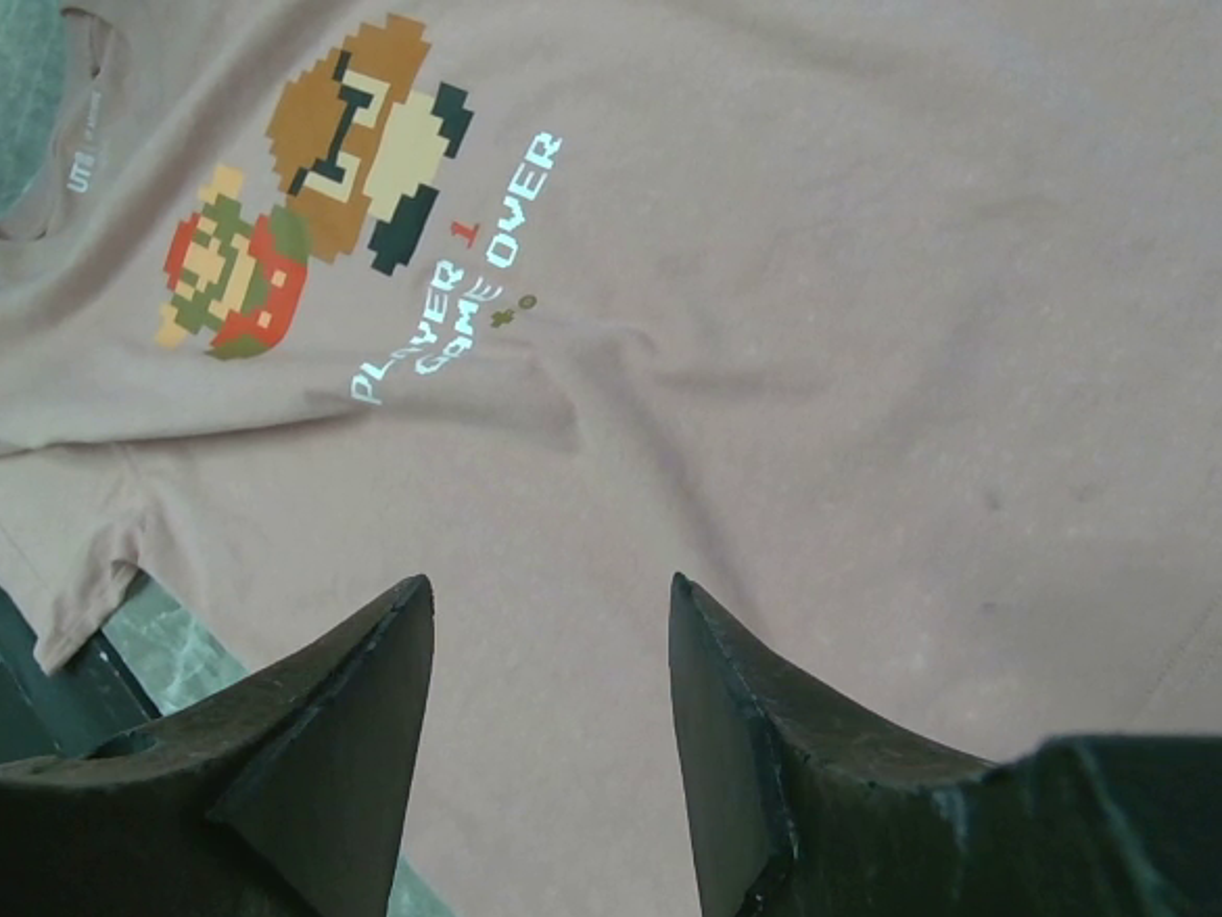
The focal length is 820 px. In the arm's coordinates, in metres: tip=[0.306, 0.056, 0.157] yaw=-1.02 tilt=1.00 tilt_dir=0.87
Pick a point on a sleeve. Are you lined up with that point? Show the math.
Sleeve: at (51, 521)
Spot straight below the gripper: (756, 572)
Gap right in the image ~ -0.397 m
Gap up in the image ~ 0.023 m
Image right, in the arm's axes = (cos(yaw), sin(yaw)) = (cos(-1.02), sin(-1.02)) = (0.523, -0.852)
Image up, in the arm's axes = (-sin(yaw), cos(yaw)) = (0.852, 0.523)
Move = gap right * image right + gap up * image up = -0.397 * (0.523, -0.852) + 0.023 * (0.852, 0.523) = (-0.188, 0.350) m
Target = tip + move = (0.306, 0.056) + (-0.188, 0.350) = (0.118, 0.406) m
Length of the move = sqrt((-0.188)**2 + 0.350**2) = 0.397 m
Lined up (within 0.02 m)? 0.397 >= 0.02, so no
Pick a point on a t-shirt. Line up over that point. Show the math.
T-shirt: at (813, 308)
Spot straight below the gripper: (756, 572)
Gap right in the image ~ 0.021 m
Gap up in the image ~ 0.088 m
Image right, in the arm's axes = (cos(yaw), sin(yaw)) = (cos(-1.02), sin(-1.02)) = (0.523, -0.852)
Image up, in the arm's axes = (-sin(yaw), cos(yaw)) = (0.852, 0.523)
Move = gap right * image right + gap up * image up = 0.021 * (0.523, -0.852) + 0.088 * (0.852, 0.523) = (0.086, 0.028) m
Target = tip + move = (0.306, 0.056) + (0.086, 0.028) = (0.392, 0.084) m
Length of the move = sqrt(0.086**2 + 0.028**2) = 0.090 m
Lined up to begin with (within 0.02 m)? 0.090 >= 0.02, so no
